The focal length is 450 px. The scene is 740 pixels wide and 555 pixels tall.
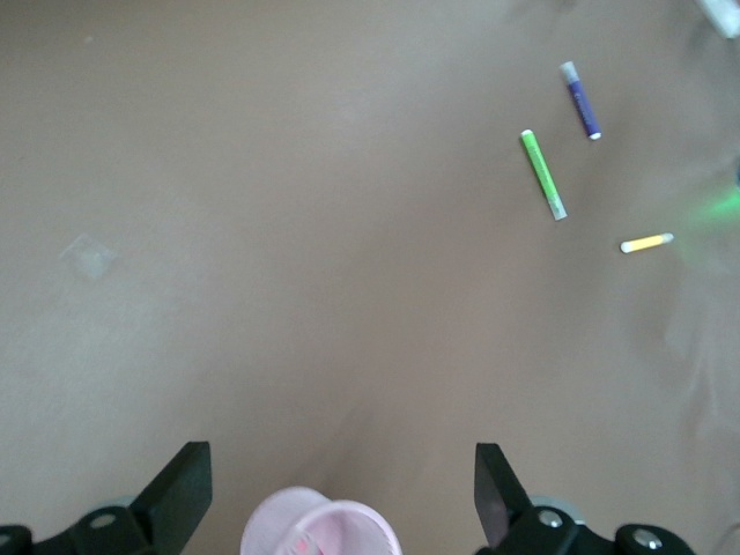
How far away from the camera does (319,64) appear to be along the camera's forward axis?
49.3 cm

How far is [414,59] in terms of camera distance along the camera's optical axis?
22.19 inches

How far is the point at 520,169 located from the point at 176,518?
0.583m

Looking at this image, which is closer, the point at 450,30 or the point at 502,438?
the point at 502,438

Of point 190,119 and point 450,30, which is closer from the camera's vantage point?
point 190,119

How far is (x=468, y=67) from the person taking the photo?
60.9 centimetres

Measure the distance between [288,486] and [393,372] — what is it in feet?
0.455

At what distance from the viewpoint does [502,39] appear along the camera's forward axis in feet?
2.168

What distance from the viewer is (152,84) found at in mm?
399

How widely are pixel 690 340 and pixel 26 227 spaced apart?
83.8 centimetres

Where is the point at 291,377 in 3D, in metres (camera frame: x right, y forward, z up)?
(-0.071, 0.390, -0.083)

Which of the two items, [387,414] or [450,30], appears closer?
[387,414]

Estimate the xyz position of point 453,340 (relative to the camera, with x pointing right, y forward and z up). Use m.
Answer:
(0.086, 0.479, -0.062)

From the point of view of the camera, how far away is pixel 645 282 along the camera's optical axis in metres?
0.669

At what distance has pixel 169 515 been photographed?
0.119 m

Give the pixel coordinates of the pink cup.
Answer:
[322,526]

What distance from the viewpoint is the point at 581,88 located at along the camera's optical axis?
0.709m

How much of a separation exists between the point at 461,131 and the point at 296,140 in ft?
0.746
